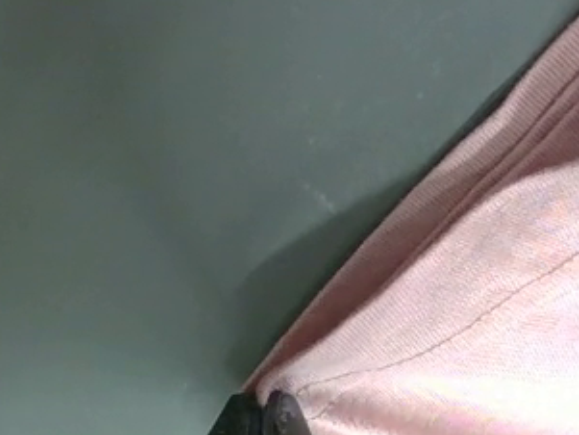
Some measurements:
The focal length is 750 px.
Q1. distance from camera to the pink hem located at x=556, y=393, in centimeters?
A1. I'd estimate 15.3cm.

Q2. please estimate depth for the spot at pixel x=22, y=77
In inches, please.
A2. It's roughly 4.6in from the lens.

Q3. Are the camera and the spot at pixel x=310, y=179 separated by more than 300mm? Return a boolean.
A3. false

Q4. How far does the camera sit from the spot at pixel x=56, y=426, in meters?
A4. Roughly 0.149m from the viewpoint.

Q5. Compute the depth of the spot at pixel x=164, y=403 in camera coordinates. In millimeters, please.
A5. About 151mm.

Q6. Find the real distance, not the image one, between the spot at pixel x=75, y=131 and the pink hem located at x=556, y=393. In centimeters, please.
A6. The distance is about 10.7cm.

